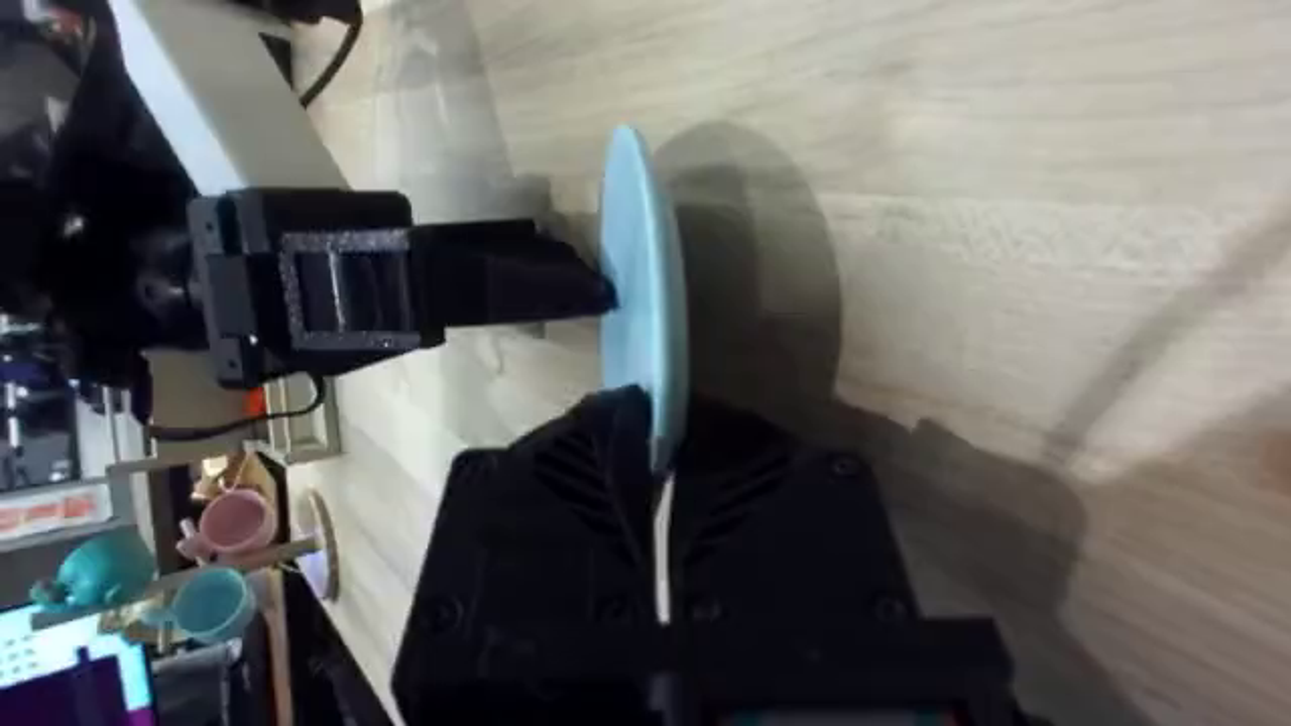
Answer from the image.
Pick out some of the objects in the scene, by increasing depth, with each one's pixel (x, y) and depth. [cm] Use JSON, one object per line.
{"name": "teal teapot", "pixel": [109, 569], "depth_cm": 56.0}
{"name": "pink mug", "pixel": [237, 521], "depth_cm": 66.4}

